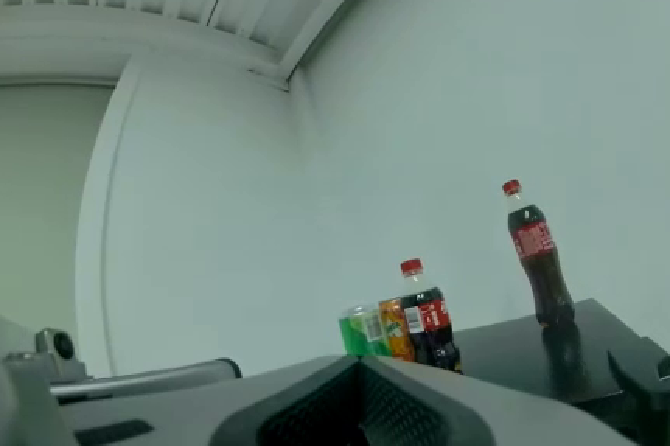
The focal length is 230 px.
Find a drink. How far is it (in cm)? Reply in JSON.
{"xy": [431, 328], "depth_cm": 27.3}
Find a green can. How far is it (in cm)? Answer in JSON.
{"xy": [361, 328], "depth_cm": 30.8}
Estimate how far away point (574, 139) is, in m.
0.49
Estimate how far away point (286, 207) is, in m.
1.10
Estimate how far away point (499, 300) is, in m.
0.66
